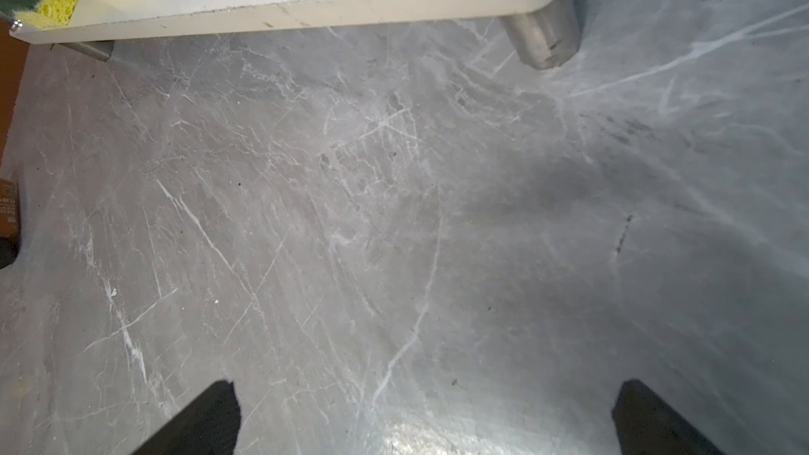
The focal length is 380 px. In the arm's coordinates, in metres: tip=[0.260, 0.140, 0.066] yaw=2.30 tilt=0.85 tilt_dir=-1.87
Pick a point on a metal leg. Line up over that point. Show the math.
Metal leg: at (546, 31)
Going straight down, the gripper lands at: (502, 360)
Error right in the image: about 0.030 m
Error up in the image: about 0.105 m
Image right, in the arm's axes = (cos(yaw), sin(yaw)) = (cos(2.30), sin(2.30)) = (-0.666, 0.746)
Image up, in the arm's axes = (-sin(yaw), cos(yaw)) = (-0.746, -0.666)
Move = error right * image right + error up * image up = 0.030 * (-0.666, 0.746) + 0.105 * (-0.746, -0.666) = (-0.098, -0.048) m
Target = tip + move = (0.260, 0.140) + (-0.098, -0.048) = (0.162, 0.092) m
Distance to move = sqrt((-0.098)^2 + (-0.048)^2) = 0.109 m
Lined up already (within 0.02 m)? 0.109 >= 0.02, so no
